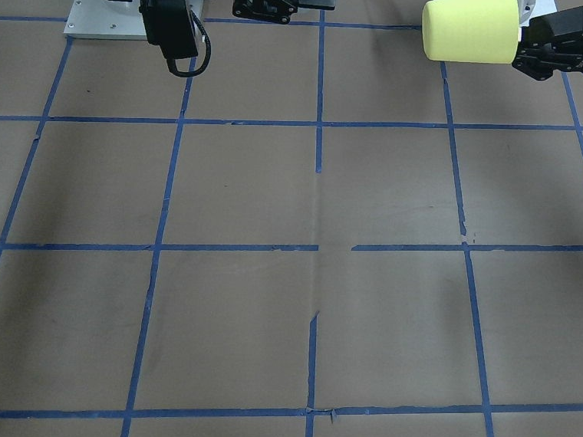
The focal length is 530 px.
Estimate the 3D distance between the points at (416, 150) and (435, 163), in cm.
4.0
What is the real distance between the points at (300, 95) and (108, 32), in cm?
40.2
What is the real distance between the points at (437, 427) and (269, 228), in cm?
38.4
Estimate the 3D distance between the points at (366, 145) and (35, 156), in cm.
56.5
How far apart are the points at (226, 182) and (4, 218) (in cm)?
34.9
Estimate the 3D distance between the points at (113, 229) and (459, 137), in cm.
60.6
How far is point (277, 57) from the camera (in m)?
1.039
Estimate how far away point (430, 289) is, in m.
0.829
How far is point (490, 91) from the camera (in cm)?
102.9
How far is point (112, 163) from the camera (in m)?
0.909
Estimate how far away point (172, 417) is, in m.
0.720
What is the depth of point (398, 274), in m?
0.834
